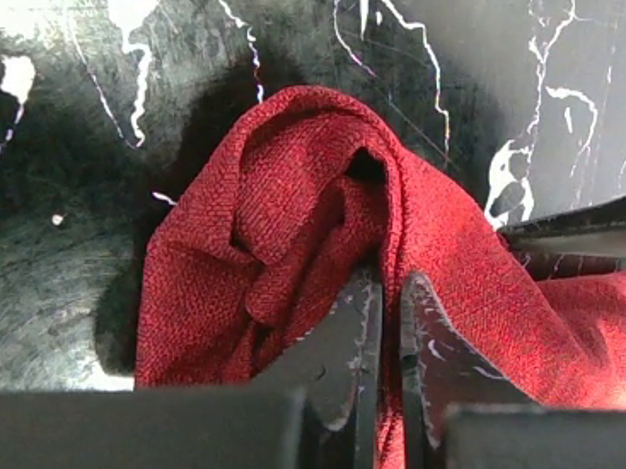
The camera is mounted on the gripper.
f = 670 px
I need to line up with the red cloth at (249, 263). How far sideways (inches)? No need to be exact. Reply in plain English.
I need to move sideways to line up with the red cloth, and the move is 1 inch left.
